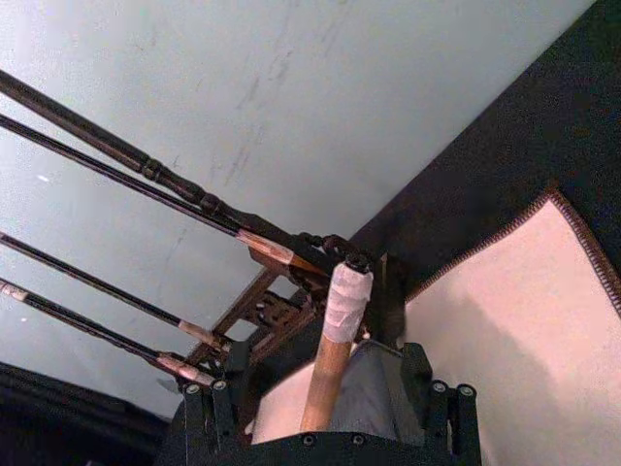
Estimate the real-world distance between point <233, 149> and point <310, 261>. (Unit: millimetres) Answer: Approx. 207 mm
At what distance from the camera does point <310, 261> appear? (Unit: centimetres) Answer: Approx. 25.1 cm
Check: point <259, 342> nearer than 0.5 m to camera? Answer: Yes
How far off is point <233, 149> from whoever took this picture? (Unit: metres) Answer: Approx. 0.407 m
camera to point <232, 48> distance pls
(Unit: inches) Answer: Approx. 13.3 in
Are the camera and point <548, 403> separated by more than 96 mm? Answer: Yes
